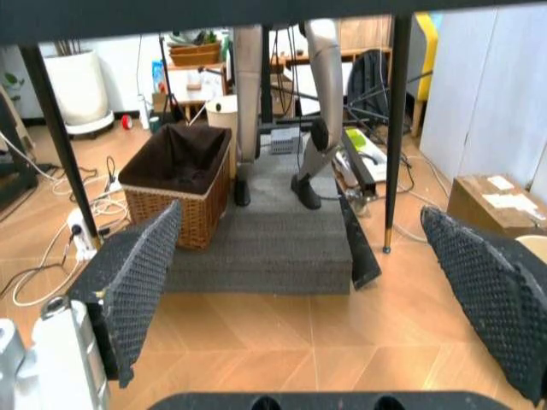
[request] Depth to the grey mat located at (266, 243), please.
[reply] 105.1 cm
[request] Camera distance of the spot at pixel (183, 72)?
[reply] 212.3 cm
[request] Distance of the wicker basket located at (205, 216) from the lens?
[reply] 99.9 cm
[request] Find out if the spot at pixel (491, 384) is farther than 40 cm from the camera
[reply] yes
